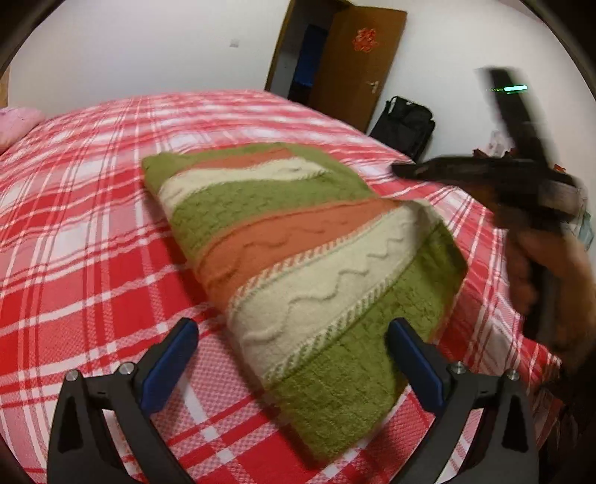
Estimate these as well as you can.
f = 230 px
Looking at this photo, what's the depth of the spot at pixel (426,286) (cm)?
13.9 centimetres
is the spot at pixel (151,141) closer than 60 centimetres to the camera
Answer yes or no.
yes
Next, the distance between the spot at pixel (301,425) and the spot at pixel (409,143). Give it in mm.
2183 millimetres
